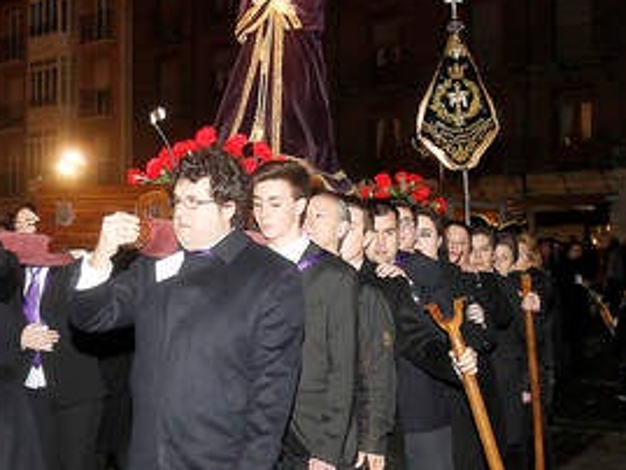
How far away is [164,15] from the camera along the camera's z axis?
44.5 metres

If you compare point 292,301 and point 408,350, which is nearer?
point 292,301

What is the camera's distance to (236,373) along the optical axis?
4160 millimetres

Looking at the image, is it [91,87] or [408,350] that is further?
[91,87]

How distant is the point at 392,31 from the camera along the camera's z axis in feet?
124

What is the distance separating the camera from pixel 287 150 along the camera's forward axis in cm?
851

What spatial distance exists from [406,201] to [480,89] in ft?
12.8

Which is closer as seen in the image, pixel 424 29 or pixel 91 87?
pixel 424 29

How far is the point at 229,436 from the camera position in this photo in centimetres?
413

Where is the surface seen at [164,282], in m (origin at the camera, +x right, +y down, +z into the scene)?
(-0.53, 0.17, 4.34)

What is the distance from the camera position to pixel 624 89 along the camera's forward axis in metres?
33.2

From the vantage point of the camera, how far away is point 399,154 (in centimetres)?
3723

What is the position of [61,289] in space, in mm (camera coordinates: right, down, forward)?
(-1261, 273, 6068)

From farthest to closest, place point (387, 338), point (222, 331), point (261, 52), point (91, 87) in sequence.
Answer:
point (91, 87) → point (261, 52) → point (387, 338) → point (222, 331)

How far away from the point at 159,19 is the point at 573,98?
1680cm

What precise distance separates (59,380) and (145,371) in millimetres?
2085

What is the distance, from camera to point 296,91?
857 centimetres

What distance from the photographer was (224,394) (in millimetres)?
4143

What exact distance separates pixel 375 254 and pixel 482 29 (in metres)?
31.2

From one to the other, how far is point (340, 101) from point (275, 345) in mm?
35085

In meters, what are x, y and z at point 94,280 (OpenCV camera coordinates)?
(-0.83, 0.17, 4.58)

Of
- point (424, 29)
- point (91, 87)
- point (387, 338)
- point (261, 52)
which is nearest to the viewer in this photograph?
point (387, 338)

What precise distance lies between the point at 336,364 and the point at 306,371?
12 cm
